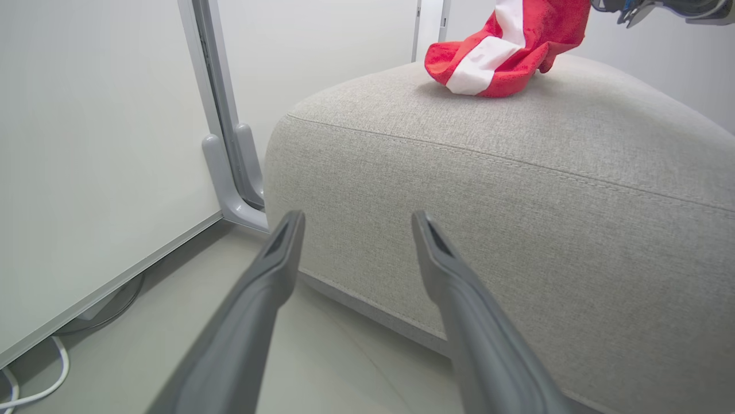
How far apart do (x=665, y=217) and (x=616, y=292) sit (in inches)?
2.55

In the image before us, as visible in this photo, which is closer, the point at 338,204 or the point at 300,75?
the point at 338,204

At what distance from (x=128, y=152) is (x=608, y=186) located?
58.9cm

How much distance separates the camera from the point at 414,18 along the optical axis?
128.1cm

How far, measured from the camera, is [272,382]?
392mm

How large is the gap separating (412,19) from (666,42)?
92.2 centimetres

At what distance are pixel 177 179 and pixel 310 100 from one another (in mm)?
314

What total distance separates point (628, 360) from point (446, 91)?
0.306 meters

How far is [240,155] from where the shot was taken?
61.1 centimetres

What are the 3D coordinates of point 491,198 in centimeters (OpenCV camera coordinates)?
(10.5, 0.0, 23.8)

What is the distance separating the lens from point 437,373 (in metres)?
0.409

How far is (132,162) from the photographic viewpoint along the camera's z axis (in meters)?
0.425

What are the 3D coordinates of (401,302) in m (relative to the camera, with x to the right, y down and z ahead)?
(0.040, 0.126, 0.337)

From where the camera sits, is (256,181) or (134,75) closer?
(134,75)

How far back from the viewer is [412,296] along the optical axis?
12.69 inches

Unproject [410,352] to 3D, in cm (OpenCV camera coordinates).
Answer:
(6.6, 24.0, 43.4)

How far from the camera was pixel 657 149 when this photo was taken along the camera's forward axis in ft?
0.711

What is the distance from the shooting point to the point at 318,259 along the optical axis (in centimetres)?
38.0

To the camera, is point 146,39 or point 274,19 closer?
point 146,39

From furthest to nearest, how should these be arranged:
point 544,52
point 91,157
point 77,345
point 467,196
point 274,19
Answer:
point 274,19 > point 77,345 > point 91,157 > point 544,52 > point 467,196

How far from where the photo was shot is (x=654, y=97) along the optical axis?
1.040 feet

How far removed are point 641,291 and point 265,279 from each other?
0.877 ft

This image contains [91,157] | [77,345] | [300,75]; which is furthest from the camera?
[300,75]
